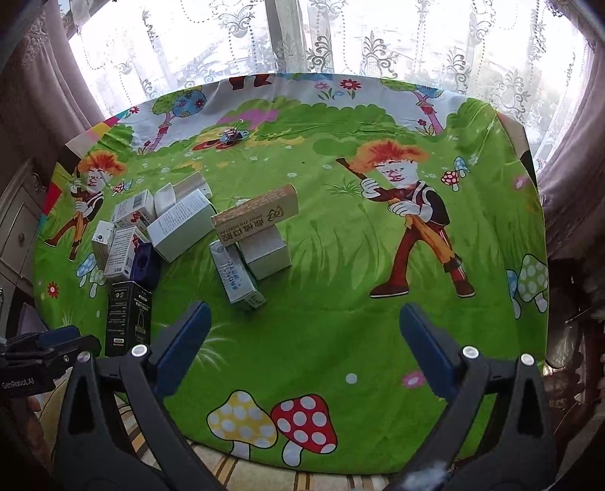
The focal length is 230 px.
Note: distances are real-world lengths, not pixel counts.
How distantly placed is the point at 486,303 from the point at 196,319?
0.836ft

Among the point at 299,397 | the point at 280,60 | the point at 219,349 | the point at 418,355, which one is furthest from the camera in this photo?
the point at 280,60

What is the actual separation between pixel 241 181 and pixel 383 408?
0.317 metres

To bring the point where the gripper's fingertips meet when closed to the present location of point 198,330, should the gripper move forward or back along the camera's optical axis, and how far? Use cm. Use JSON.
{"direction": "back", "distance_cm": 3.7}

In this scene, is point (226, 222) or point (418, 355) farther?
point (226, 222)

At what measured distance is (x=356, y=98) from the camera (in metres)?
0.403

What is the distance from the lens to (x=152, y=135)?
0.442 meters

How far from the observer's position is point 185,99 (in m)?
0.466

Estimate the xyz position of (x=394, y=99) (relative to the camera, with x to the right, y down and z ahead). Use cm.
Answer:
(17.9, -27.2, 38.8)

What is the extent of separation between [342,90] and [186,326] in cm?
49.0

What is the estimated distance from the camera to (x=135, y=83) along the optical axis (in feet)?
1.482

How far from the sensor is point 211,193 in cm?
29.9

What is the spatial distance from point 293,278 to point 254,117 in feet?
1.170

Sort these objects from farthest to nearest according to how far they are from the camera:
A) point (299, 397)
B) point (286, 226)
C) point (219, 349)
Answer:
point (286, 226), point (219, 349), point (299, 397)

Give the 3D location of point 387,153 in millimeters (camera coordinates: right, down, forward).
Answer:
(124, -124, 327)

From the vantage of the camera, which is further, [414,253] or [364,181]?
[364,181]

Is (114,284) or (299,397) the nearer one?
(299,397)

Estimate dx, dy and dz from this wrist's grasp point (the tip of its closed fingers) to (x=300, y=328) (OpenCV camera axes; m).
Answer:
(-0.006, 0.047, 0.066)

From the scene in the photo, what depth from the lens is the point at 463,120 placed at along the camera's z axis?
0.291 meters

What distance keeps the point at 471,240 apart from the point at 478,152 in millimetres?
143

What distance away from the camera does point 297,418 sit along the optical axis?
5.82 inches

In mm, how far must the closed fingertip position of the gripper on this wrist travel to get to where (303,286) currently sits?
91

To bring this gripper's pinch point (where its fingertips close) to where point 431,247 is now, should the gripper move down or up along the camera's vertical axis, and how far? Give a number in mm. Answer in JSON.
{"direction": "up", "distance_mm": 22}

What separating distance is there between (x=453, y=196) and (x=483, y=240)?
8.2 centimetres

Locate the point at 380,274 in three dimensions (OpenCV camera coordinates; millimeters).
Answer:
(73, 39, 218)

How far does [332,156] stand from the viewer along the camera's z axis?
32.9 cm

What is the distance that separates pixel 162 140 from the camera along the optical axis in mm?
435
